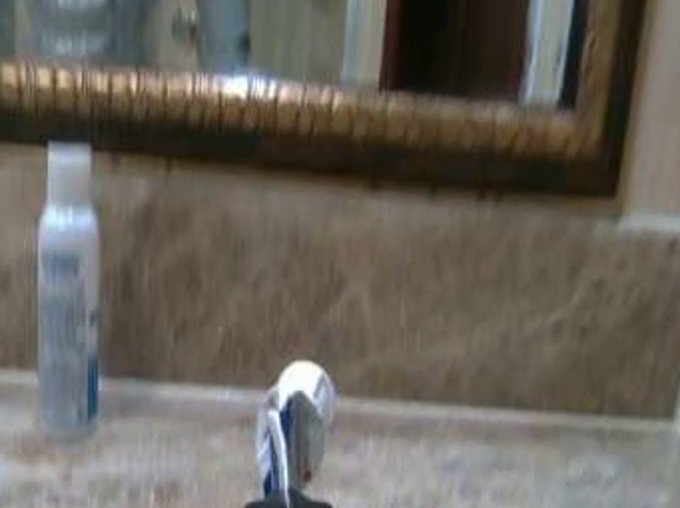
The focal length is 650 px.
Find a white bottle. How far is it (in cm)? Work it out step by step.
Pixel: (68, 293)
Endpoints: (36, 290), (98, 290)
Apparent size = 98 − 36 = 62 px
Real size ≈ 3.8 cm
Distance = focal length × real size ÷ apparent size = 650 × 3.8 ÷ 62 = 39.8 cm
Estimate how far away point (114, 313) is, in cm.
49.8
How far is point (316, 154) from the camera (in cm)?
48.1
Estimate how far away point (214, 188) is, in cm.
48.5
